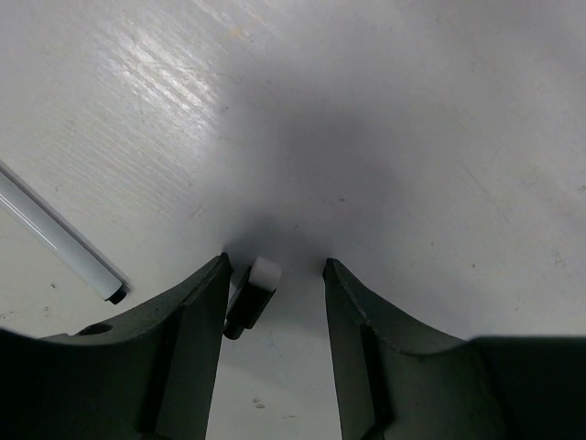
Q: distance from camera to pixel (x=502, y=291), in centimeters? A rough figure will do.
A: 16 cm
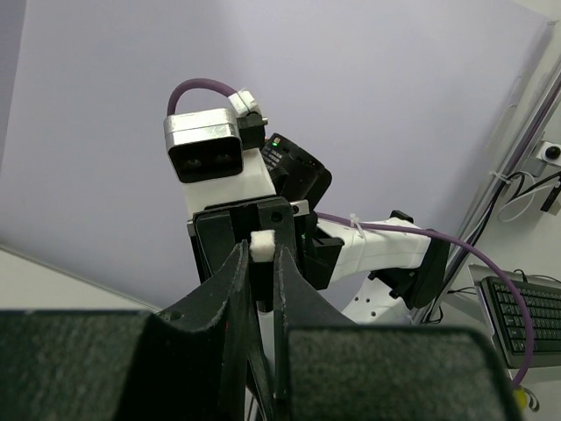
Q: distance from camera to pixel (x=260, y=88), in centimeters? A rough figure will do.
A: 70 cm
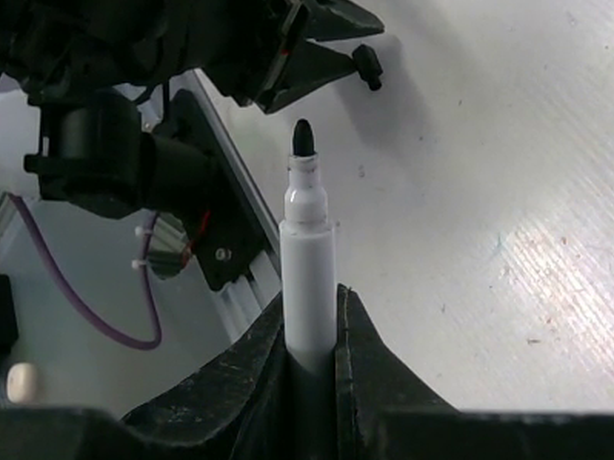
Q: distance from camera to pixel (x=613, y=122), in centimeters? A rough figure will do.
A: 30 cm
